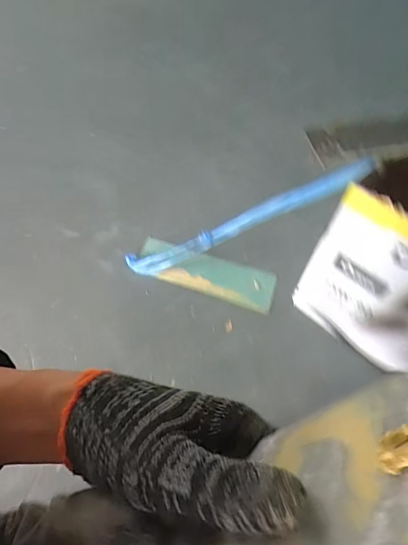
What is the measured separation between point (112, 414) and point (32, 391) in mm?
71

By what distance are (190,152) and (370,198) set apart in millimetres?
770

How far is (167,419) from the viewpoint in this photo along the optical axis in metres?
0.194

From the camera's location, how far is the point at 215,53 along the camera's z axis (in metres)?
1.081

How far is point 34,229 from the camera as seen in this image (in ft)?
3.259

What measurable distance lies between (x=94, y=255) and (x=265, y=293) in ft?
1.352

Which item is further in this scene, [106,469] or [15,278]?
[15,278]

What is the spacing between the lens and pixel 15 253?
101.6 centimetres

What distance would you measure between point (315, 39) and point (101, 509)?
119.0 centimetres

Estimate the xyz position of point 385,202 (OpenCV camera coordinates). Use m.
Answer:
(0.264, -0.102, 0.607)

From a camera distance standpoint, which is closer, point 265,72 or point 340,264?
point 340,264

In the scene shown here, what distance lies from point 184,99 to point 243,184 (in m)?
0.349

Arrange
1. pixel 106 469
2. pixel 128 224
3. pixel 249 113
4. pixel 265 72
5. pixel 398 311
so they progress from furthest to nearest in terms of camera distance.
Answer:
pixel 249 113
pixel 265 72
pixel 128 224
pixel 398 311
pixel 106 469

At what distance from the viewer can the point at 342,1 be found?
40.46 inches

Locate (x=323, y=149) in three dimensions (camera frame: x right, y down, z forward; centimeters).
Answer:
(18.7, -19.3, 65.5)

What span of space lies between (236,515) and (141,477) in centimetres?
4.5

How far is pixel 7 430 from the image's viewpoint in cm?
25.1

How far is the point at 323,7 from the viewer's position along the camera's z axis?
1.012m

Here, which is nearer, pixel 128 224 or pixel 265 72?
pixel 128 224

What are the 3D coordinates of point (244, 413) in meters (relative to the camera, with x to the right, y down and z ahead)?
(0.019, 0.067, 0.197)

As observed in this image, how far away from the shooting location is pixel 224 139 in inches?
51.14

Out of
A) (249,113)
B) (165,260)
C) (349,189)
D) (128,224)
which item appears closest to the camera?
(349,189)

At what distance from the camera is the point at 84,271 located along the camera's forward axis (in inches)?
40.64
